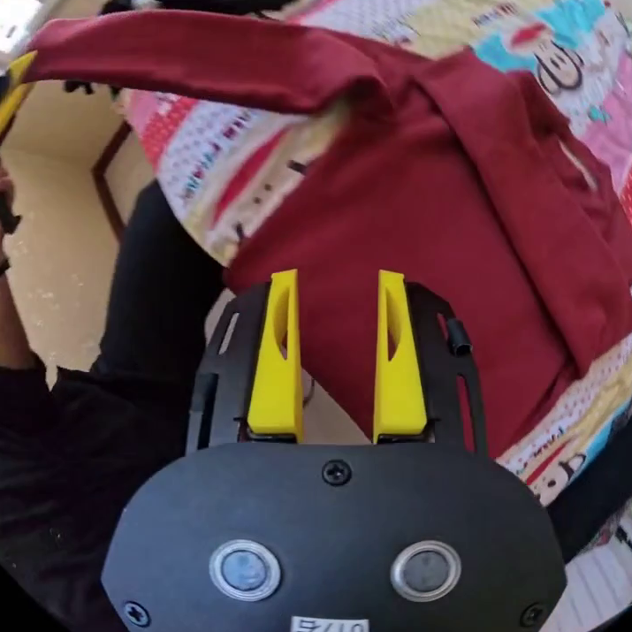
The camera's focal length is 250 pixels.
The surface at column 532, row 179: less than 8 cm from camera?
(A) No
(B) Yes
(A) No
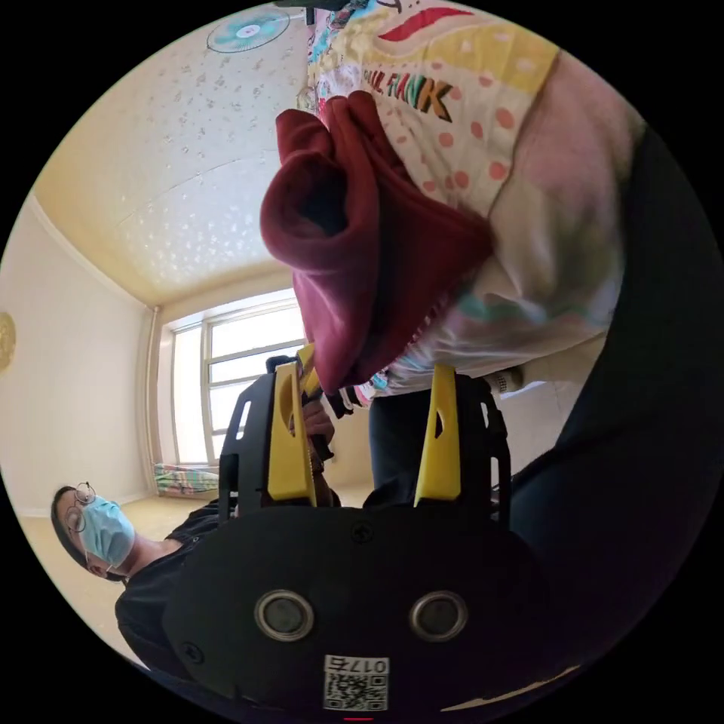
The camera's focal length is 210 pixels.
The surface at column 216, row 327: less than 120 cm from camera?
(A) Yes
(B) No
(B) No
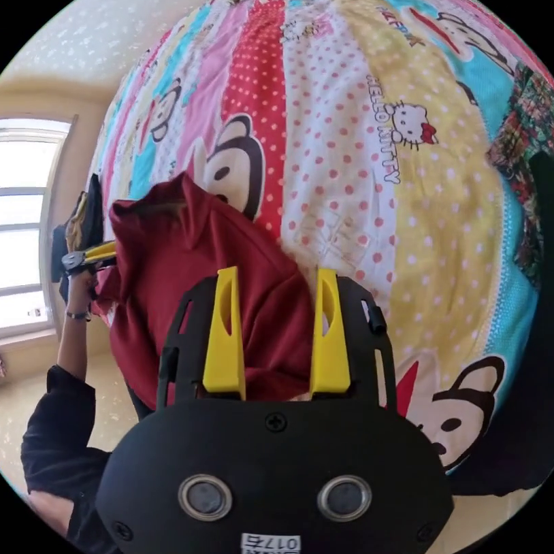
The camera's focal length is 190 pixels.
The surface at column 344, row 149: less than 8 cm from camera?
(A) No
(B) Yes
(A) No
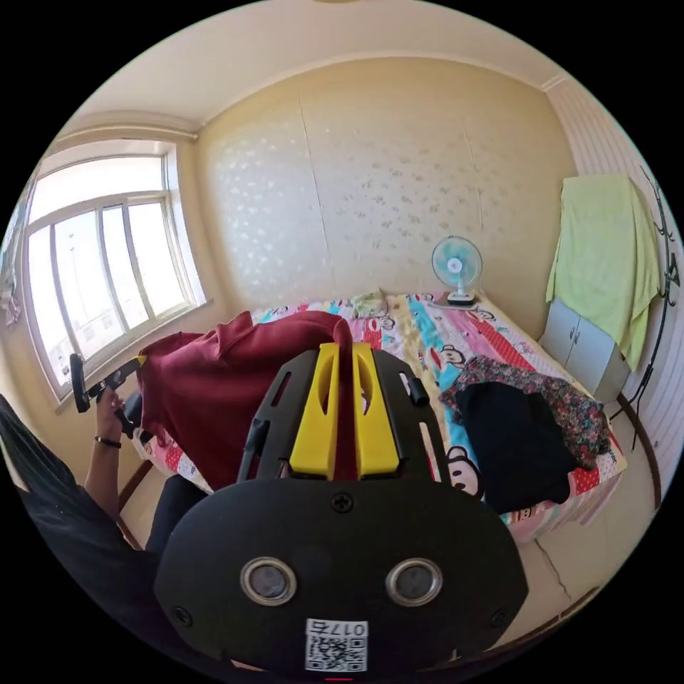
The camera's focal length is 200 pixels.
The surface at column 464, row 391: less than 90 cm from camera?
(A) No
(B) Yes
(B) Yes
